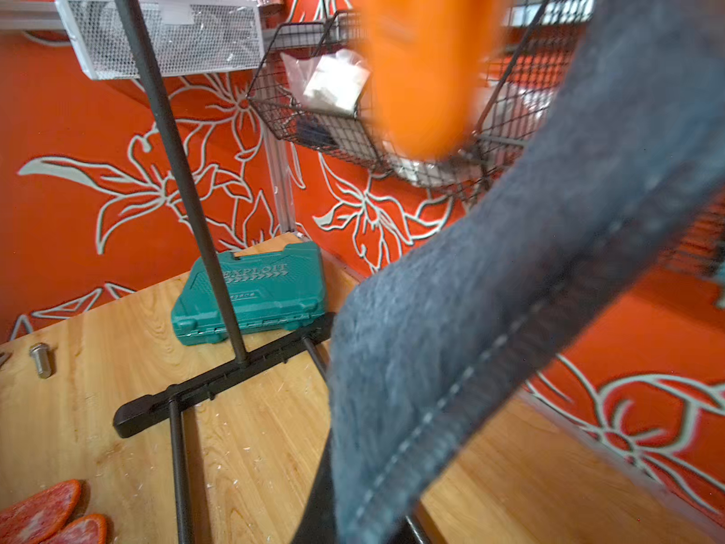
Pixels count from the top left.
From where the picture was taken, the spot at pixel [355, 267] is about 0.66 meters away.
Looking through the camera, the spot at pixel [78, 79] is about 0.47 meters away.
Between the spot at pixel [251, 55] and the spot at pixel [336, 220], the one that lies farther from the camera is the spot at pixel [336, 220].
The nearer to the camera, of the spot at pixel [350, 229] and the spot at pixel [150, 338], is the spot at pixel [150, 338].
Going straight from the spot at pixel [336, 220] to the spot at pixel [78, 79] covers 0.48 meters.
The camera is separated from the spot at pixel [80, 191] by 0.53 meters.
